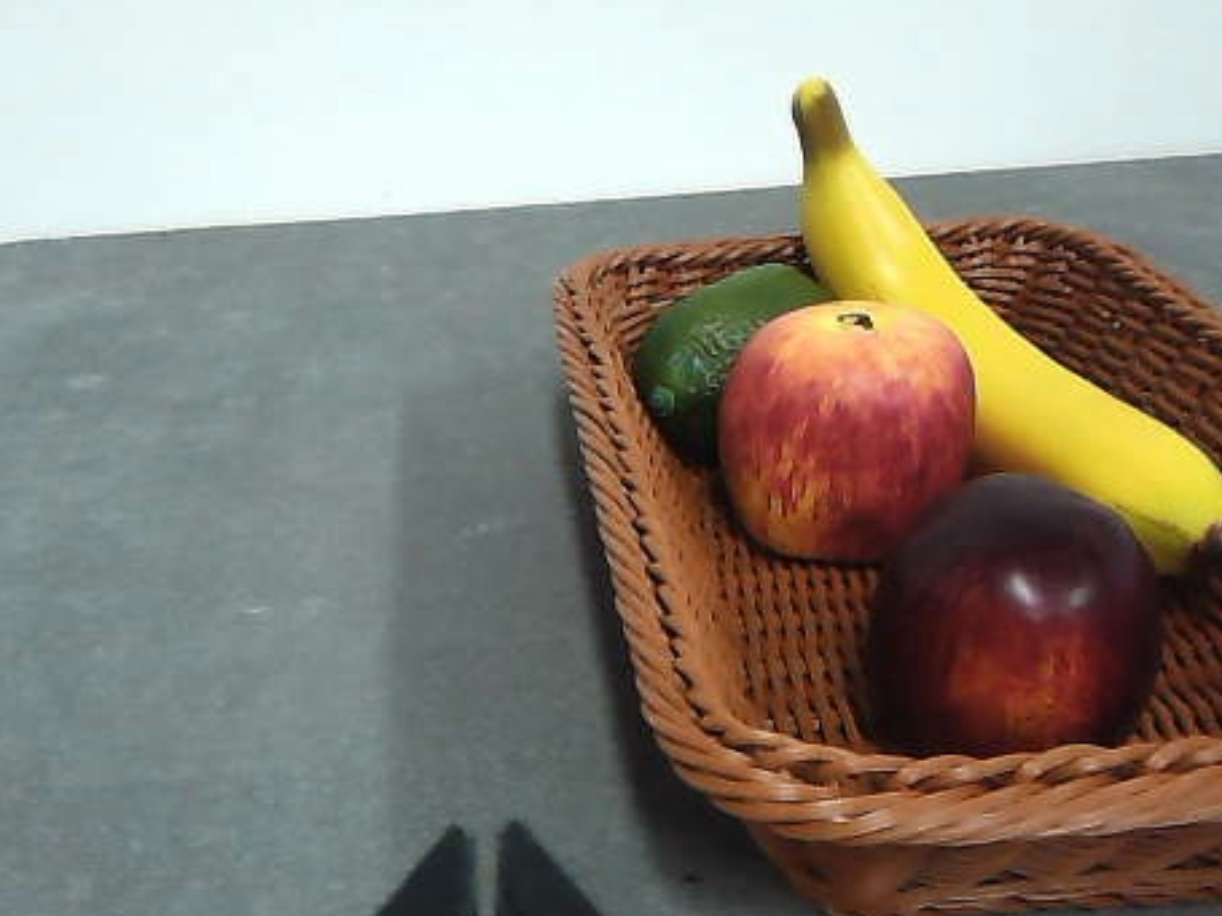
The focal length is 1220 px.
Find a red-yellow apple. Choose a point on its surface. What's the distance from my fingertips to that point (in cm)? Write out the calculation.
Where the fingertips would meet: pixel (497, 861), depth ~ 12.3 cm
Red-yellow apple: pixel (847, 412), depth ~ 31.9 cm
Forward = object depth - fingertip depth = 31.9 - 12.3 = 19.6 cm
Right of the fingertips ~ 9.3 cm
Down from the fingertips ~ -7.1 cm
Total distance = sqrt(forward**2 + right**2 + down**2) = sqrt(19.6**2 + 9.3**2 + (-7.1)**2) = 22.8 cm
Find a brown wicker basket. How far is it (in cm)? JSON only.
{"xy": [1204, 807], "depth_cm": 20.5}
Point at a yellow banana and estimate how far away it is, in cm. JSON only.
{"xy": [1043, 420], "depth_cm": 34.7}
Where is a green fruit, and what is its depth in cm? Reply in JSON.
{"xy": [686, 358], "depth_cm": 38.5}
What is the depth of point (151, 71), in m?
0.648
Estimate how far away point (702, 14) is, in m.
0.646
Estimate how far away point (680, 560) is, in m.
0.287
